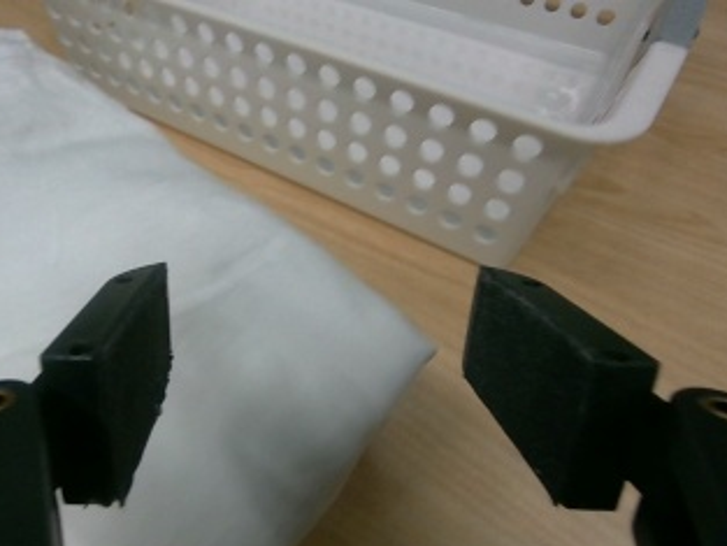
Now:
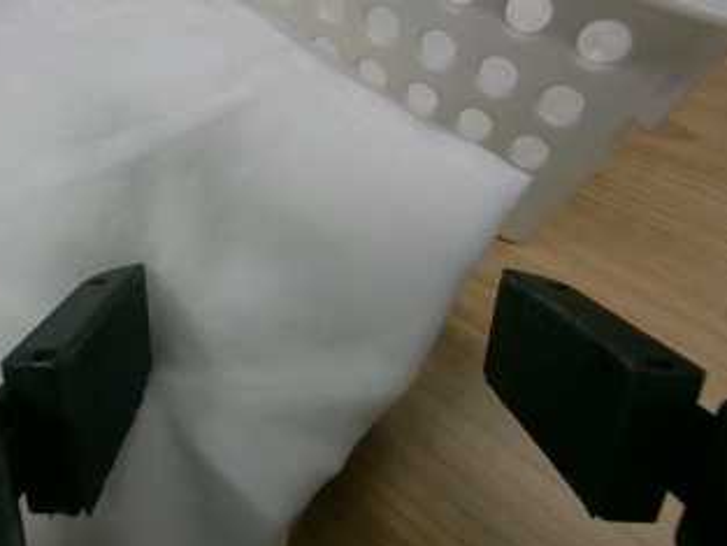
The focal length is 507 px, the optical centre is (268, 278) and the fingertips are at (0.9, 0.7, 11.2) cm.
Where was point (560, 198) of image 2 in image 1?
[524, 235]
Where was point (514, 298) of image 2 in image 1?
[488, 294]
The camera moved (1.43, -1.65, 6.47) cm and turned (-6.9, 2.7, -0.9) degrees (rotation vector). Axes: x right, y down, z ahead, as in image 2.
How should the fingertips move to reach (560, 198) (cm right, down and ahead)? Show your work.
In image 1: (524, 235)
Lens distortion: small
Without the rotation = (524, 235) rotated by (6.9, -2.7, 0.9) degrees = (500, 178)
Shift in x = 500 - 560 = -60 px
Pixels from centre = 500 - 268 = 232 px
Depth = (focal length * move right - pixels from centre * move ahead) / shift = (507 * 1.43 - 232 * 6.47) / (-60) = (725.01 - 1501.04) / (-60) = -776.03 / (-60) = 12.9 cm
Right of the camera = (x - centre x) * depth / focal length = (560 - 268) * 12.9 / 507 = 7.4 cm
Down from the camera = (y - centre y) * depth / focal length = (198 - 278) * 12.9 / 507 = -2.0 cm
Offset = (right, down, depth) - fingertips = (7.4, -2.0, 12.9) - (0.9, 0.7, 11.2) = (6.5, -2.7, 1.7) cm
Would the fingertips close on that exact spot? no
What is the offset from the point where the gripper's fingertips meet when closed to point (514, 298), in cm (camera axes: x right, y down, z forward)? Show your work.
In image 1: (488, 294)
Lens distortion: small
Without the rotation = (488, 294) rotated by (6.9, -2.7, 0.9) degrees = (461, 236)
Shift in y = 236 - 298 = -62 px
Pixels from centre = 236 - 278 = -42 px
Depth = (focal length * move down - pixels from centre * move ahead) / shift = (507 * (-1.65) - (-42) * 6.47) / (-62) = (-836.55 - (-271.74)) / (-62) = -564.81 / (-62) = 9.1 cm
Right of the camera = (x - centre x) * depth / focal length = (514 - 268) * 9.1 / 507 = 4.4 cm
Down from the camera = (y - centre y) * depth / focal length = (298 - 278) * 9.1 / 507 = 0.4 cm
Offset = (right, down, depth) - fingertips = (4.4, 0.4, 9.1) - (0.9, 0.7, 11.2) = (3.5, -0.3, -2.1) cm
Would the fingertips close on that exact spot? maybe
